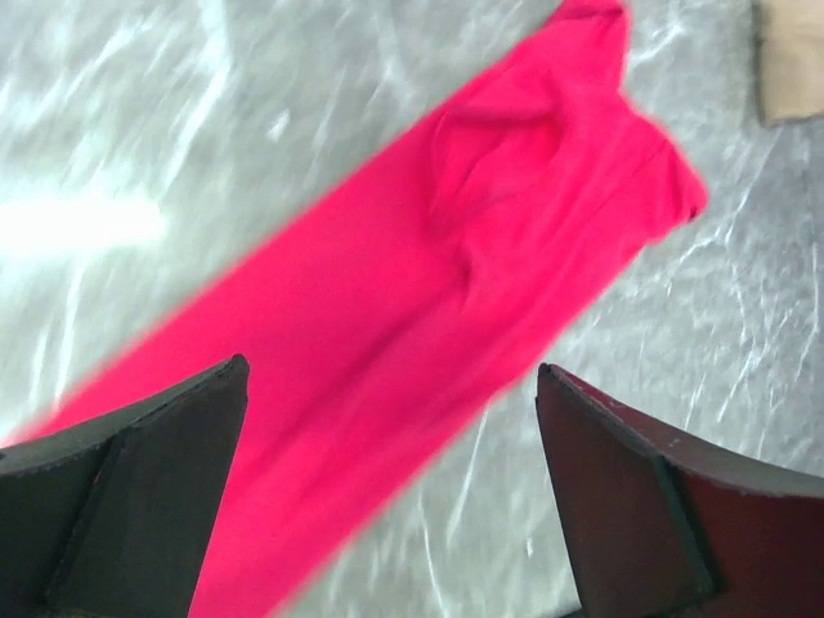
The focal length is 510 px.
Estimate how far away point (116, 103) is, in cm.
28.2
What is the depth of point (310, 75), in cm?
32.2
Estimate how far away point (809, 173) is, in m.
0.528
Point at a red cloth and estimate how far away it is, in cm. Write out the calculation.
Pixel: (413, 295)
Edge pixels: (316, 205), (485, 403)
Size in the image = √((485 - 316)² + (403 - 205)²) = 260 px
True size ≈ 19.4 cm
Depth = focal length × true size / size in the image = 510 × 19.4 / 260 = 38.1 cm
